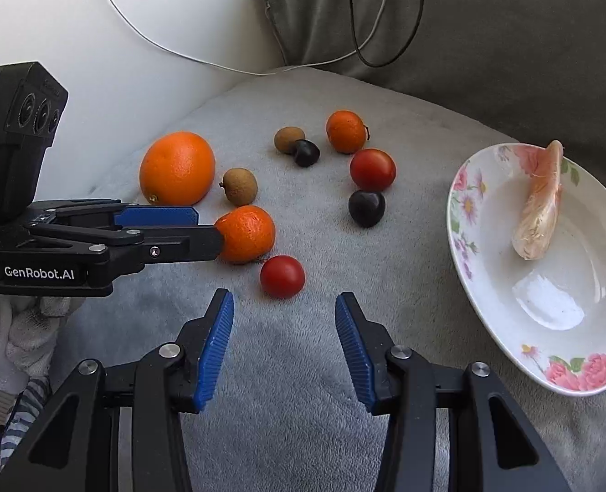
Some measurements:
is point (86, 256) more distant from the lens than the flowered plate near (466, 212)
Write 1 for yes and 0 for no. 0
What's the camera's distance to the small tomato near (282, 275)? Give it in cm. 15.2
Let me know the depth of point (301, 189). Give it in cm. 21.5
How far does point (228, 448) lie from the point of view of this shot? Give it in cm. 11.1
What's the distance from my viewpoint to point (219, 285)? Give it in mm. 173
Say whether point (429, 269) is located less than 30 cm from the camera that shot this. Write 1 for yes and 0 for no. 1
